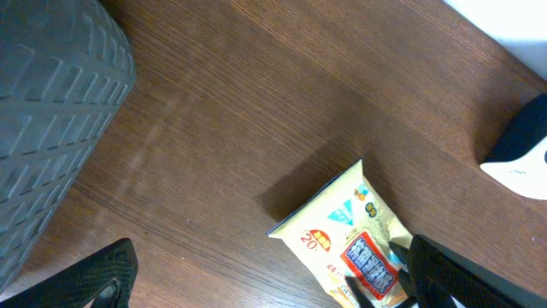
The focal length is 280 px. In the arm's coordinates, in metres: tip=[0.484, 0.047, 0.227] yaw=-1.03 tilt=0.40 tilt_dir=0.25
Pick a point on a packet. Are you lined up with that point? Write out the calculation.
Packet: at (338, 231)
Spot straight below the gripper: (249, 167)
Error right in the picture: about 0.102 m
Error up in the picture: about -0.072 m
Picture right, in the arm's axes = (cos(yaw), sin(yaw)) = (cos(-1.03), sin(-1.03)) = (0.515, -0.857)
Picture up, in the arm's axes = (-sin(yaw), cos(yaw)) = (0.857, 0.515)
Move = error right * picture right + error up * picture up = 0.102 * (0.515, -0.857) + (-0.072) * (0.857, 0.515) = (-0.009, -0.124) m
New position = tip + move = (0.484, 0.047) + (-0.009, -0.124) = (0.475, -0.077) m
Distance to move = sqrt((-0.009)^2 + (-0.124)^2) = 0.124 m
Lined up (within 0.02 m)? 0.124 >= 0.02, so no
